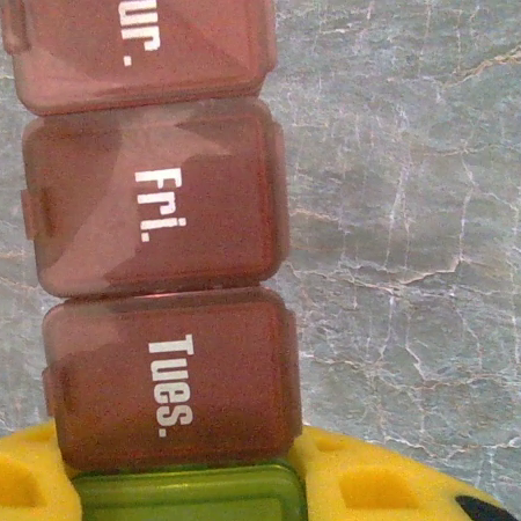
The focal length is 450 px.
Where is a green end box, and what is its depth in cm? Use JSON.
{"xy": [239, 510], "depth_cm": 6.0}
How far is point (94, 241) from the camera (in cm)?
7.0
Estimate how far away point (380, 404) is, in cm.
15.9
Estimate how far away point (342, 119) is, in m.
0.163
